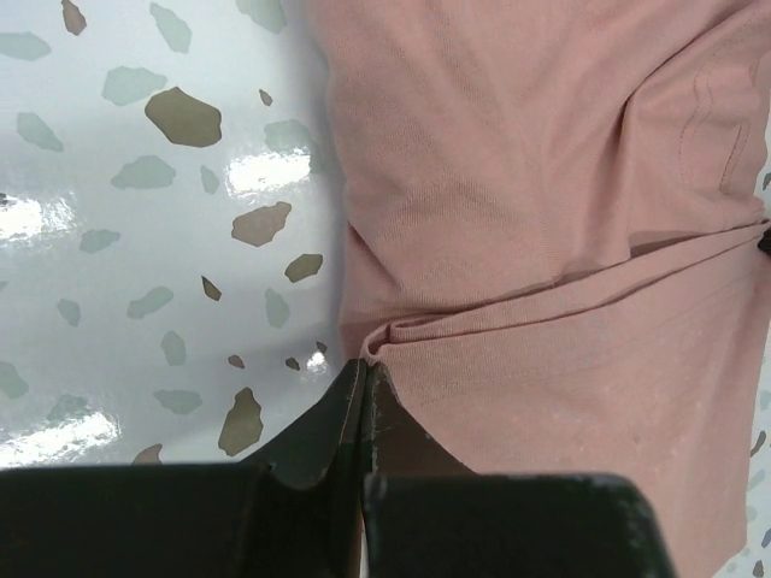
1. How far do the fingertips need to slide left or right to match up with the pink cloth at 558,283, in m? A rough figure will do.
It comes to 0.08 m to the right.
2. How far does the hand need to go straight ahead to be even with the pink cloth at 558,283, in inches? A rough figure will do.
Still 2 in.
